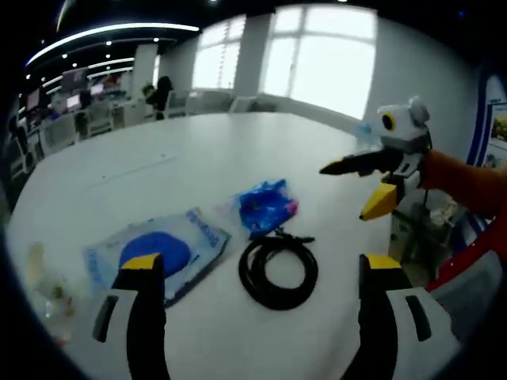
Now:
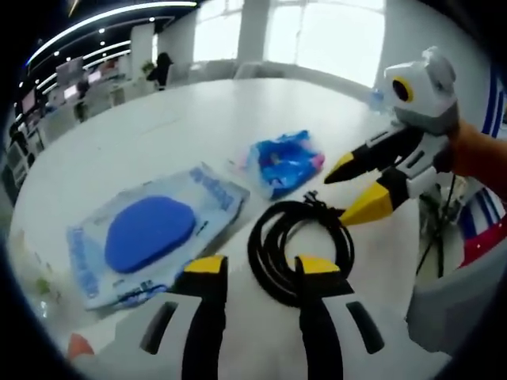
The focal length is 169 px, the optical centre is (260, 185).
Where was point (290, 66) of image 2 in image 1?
[283, 99]
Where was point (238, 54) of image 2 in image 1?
[234, 84]
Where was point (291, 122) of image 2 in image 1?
[276, 166]
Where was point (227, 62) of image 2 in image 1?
[224, 93]
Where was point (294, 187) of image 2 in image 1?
[269, 230]
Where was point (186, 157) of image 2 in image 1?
[182, 199]
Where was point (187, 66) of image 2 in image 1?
[186, 93]
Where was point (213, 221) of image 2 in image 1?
[203, 255]
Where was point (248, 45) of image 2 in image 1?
[245, 76]
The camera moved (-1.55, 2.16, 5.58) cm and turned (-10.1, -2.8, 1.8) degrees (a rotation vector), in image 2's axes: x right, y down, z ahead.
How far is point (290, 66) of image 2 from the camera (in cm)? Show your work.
In image 1: (283, 99)
Lens distortion: too large to triangulate
Depth ≈ 204.0 cm
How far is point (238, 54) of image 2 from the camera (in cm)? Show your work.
In image 1: (234, 84)
Lens distortion: too large to triangulate
Depth ≈ 237.3 cm
